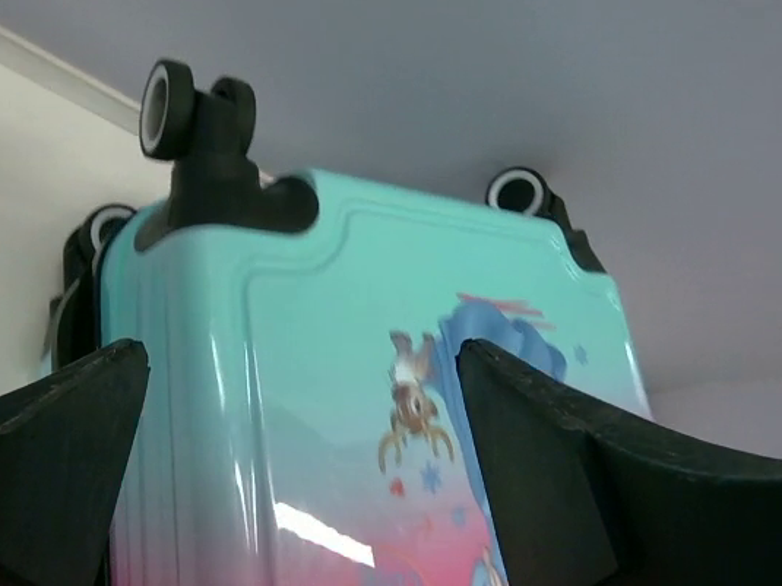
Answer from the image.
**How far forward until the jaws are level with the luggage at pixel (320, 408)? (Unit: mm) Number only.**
39

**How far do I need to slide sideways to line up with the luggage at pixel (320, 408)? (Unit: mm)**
right 4

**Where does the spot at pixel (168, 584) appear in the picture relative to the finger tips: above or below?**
below

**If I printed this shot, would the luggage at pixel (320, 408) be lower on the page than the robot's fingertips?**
yes

